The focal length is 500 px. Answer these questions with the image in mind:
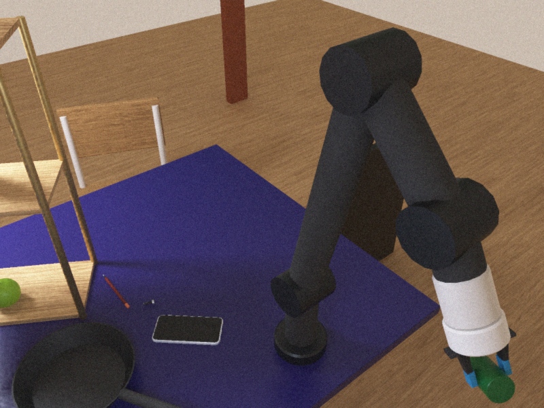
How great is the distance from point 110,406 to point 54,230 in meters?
0.37

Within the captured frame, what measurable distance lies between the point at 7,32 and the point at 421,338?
1937 millimetres

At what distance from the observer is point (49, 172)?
1.08m

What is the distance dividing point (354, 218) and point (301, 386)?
1.24 m

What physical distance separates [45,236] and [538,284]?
7.272ft

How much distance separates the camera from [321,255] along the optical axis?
2.870ft

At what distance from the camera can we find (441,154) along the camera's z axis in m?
0.63

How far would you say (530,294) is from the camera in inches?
93.82

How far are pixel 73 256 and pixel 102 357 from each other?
1.188 feet

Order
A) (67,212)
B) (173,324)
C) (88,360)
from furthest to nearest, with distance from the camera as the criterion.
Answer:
(67,212)
(173,324)
(88,360)

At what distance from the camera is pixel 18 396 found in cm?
98.0

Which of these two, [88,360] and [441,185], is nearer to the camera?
[441,185]

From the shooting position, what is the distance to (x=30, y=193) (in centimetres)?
102.3

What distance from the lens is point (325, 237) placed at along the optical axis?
83.8 centimetres

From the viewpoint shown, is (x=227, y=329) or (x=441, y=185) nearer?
(x=441, y=185)

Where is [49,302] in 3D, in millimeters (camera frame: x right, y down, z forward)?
(-535, 239, 1201)

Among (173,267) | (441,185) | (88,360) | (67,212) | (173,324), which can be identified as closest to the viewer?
(441,185)

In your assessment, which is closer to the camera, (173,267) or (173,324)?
(173,324)

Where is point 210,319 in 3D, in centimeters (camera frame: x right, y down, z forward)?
(-14.4, 27.1, 116.2)

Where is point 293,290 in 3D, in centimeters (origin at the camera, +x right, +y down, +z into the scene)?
(4.1, 16.3, 94.3)

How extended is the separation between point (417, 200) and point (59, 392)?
83.1cm

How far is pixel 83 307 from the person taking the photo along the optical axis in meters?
1.16

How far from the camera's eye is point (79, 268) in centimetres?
129.2
